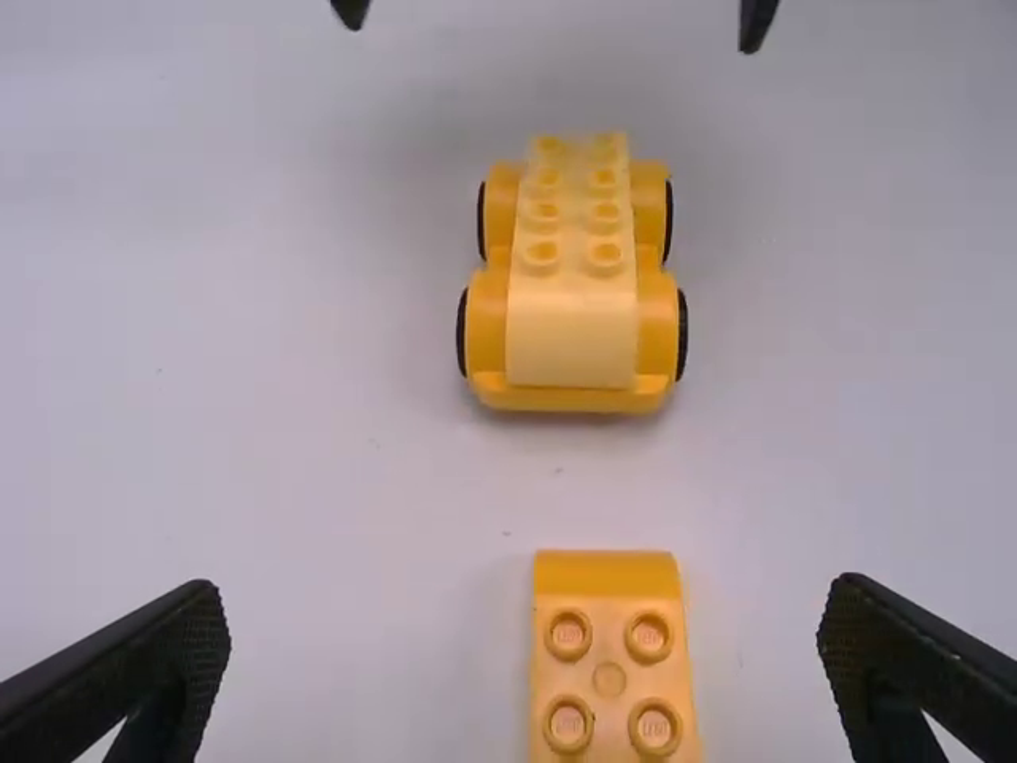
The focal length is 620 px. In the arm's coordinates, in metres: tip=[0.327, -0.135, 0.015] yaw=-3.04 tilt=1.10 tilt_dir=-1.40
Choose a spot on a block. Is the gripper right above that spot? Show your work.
Block: pixel (612, 658)
Spot straight below the gripper: (547, 663)
Gap right in the picture ~ 0.013 m
Gap up in the picture ~ 0.001 m
Picture right, in the arm's axes = (cos(yaw), sin(yaw)) = (cos(-3.04), sin(-3.04)) = (-0.995, -0.101)
Picture up, in the arm's axes = (-sin(yaw), cos(yaw)) = (0.101, -0.995)
Move = gap right * picture right + gap up * picture up = 0.013 * (-0.995, -0.101) + 0.001 * (0.101, -0.995) = (-0.013, -0.002) m
Goal = tip + move = (0.327, -0.135) + (-0.013, -0.002) = (0.314, -0.137) m
Distance to move = sqrt((-0.013)**2 + (-0.002)**2) = 0.013 m
Lined up (within 0.02 m)? 0.013 < 0.02, so yes
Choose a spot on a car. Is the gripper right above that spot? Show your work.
Car: pixel (572, 304)
Spot straight below the gripper: (547, 663)
Gap right in the picture ~ 0.011 m
Gap up in the picture ~ 0.076 m
Picture right, in the arm's axes = (cos(yaw), sin(yaw)) = (cos(-3.04), sin(-3.04)) = (-0.995, -0.101)
Picture up, in the arm's axes = (-sin(yaw), cos(yaw)) = (0.101, -0.995)
Move = gap right * picture right + gap up * picture up = 0.011 * (-0.995, -0.101) + 0.076 * (0.101, -0.995) = (-0.003, -0.077) m
Goal = tip + move = (0.327, -0.135) + (-0.003, -0.077) = (0.324, -0.212) m
Distance to move = sqrt((-0.003)**2 + (-0.077)**2) = 0.077 m
Lined up (within 0.02 m)? 0.077 >= 0.02, so no
